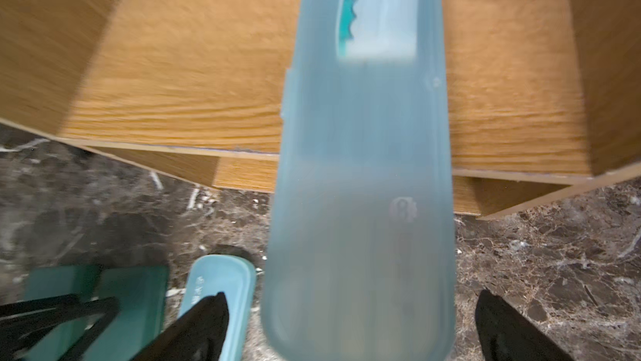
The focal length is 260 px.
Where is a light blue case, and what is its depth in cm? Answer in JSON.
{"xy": [365, 205], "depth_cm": 10.8}
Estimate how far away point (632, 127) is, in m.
0.09
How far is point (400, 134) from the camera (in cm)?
11.4
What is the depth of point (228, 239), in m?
0.32
